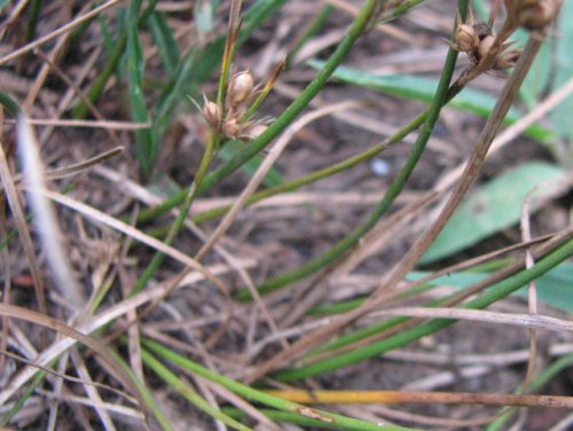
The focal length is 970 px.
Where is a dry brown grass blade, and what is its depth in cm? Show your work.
Pixel: (432, 228)
Opposite edges: (253, 379), (542, 39)
Size in the image = √((542 - 253)² + (379 - 39)²) = 446 px
True size ≈ 4.8 cm
Depth = focal length · true size / size in the image = 970 · 4.8 / 446 = 10.4 cm
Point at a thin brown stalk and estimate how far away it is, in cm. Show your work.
Pixel: (47, 216)
Opposite edges: (20, 117), (75, 305)
Size in the image = √((75 - 20)² + (305 - 117)²) = 196 px
True size ≈ 2.2 cm
Depth = focal length · true size / size in the image = 970 · 2.2 / 196 = 10.9 cm
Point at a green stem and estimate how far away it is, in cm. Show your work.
Pixel: (382, 204)
Opposite edges: (249, 298), (462, 0)
Size in the image = √((462 - 249)² + (298 - 0)²) = 366 px
True size ≈ 4.5 cm
Depth = focal length · true size / size in the image = 970 · 4.5 / 366 = 11.9 cm
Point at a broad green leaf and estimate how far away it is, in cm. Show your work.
Pixel: (428, 92)
Opposite edges: (308, 62), (551, 133)
Size in the image = √((551 - 308)² + (133 - 62)²) = 253 px
True size ≈ 3.6 cm
Depth = focal length · true size / size in the image = 970 · 3.6 / 253 = 13.8 cm
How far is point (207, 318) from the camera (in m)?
0.13
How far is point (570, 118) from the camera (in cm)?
15.8
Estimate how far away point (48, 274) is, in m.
0.13
